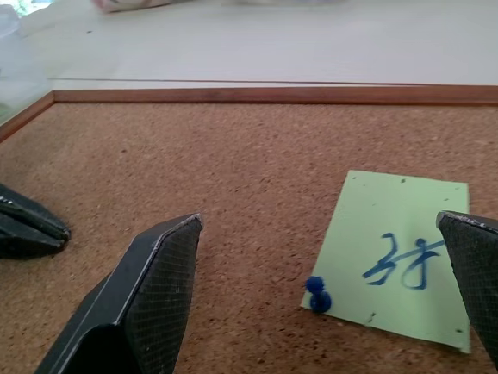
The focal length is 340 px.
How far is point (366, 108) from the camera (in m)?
0.20
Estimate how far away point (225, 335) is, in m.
0.12
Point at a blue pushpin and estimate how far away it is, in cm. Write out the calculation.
Position in the image: (320, 301)
Edge pixels: (314, 276), (323, 312)
Size in the image = √((323 − 314)² + (312 − 276)²) = 37 px
Actual size ≈ 1.2 cm
Depth = focal length × actual size ÷ size in the image = 340 × 1.2 ÷ 37 = 11.0 cm
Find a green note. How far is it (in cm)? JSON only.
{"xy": [383, 211], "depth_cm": 14.1}
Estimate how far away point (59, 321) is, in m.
0.13
